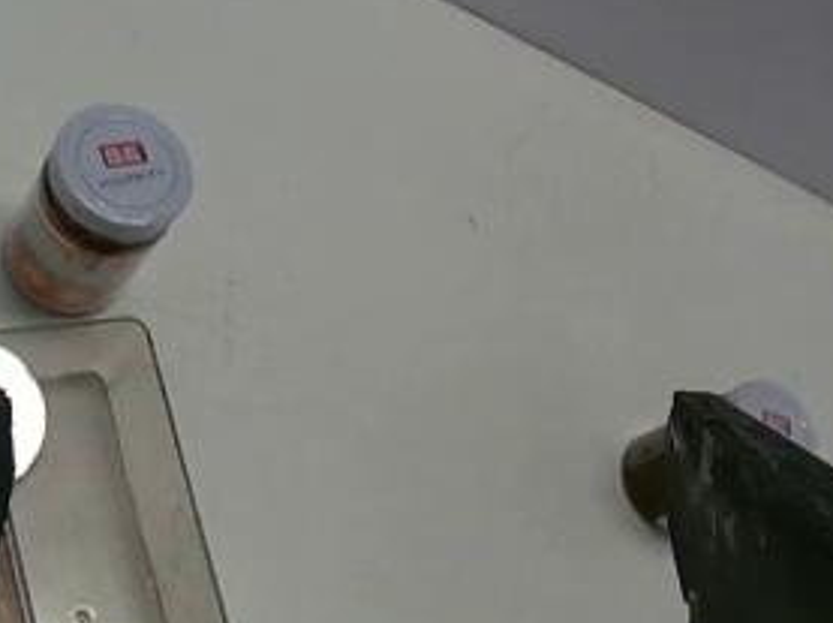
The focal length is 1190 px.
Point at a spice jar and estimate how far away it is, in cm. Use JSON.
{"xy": [112, 188], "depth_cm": 50.1}
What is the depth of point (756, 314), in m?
0.821
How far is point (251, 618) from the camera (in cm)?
54.9
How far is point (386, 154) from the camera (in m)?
0.718
